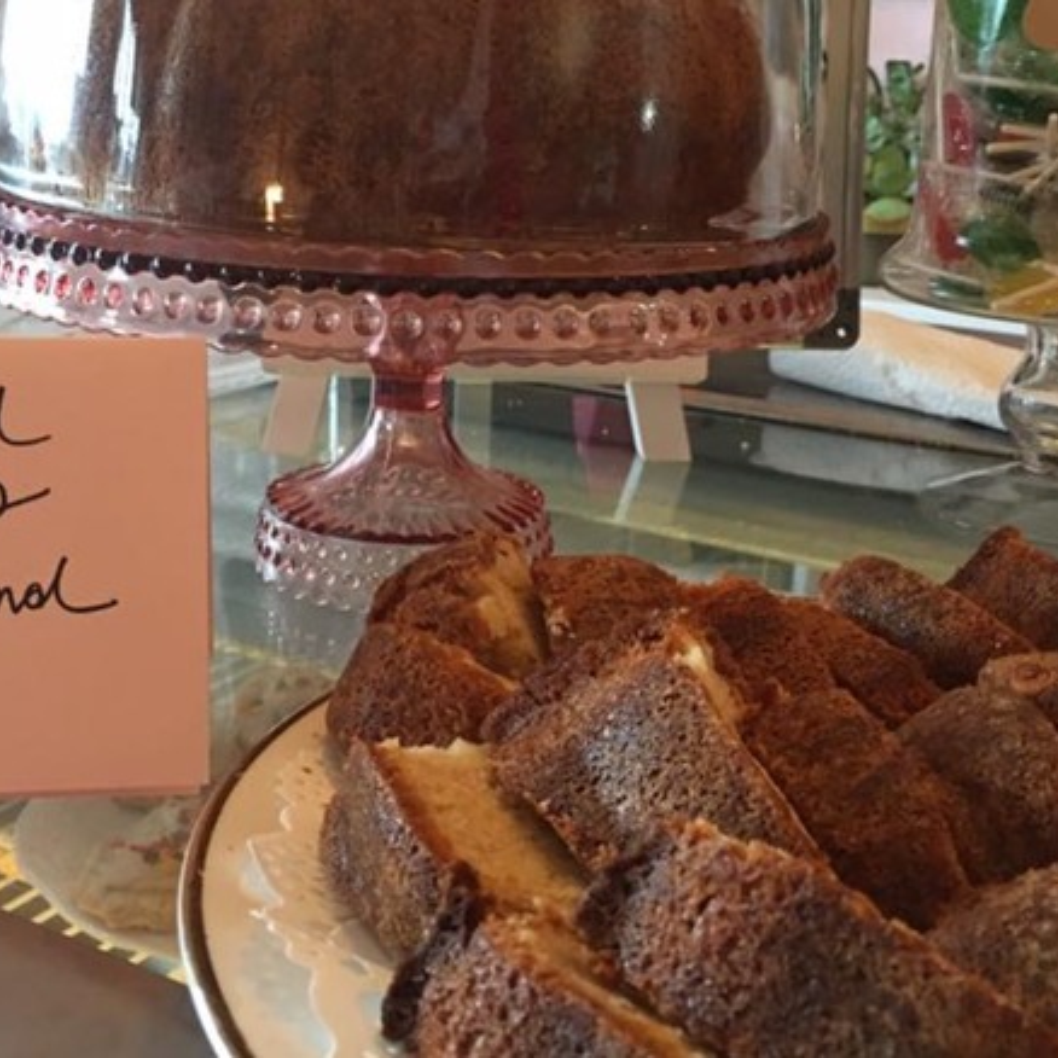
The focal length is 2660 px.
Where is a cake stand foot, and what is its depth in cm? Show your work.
Pixel: (387, 503)
Endpoints: (257, 551), (513, 474)
Apparent span = √((513 − 257)² + (551 − 474)²) = 267 px
True span ≈ 8.8 cm
Depth = focal length × true span ÷ apparent span = 2660 × 8.8 ÷ 267 = 87.7 cm
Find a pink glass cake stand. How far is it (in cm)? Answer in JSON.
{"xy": [399, 351], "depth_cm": 72.2}
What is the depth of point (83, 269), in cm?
74.1
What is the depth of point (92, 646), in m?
0.654
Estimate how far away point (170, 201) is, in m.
0.745
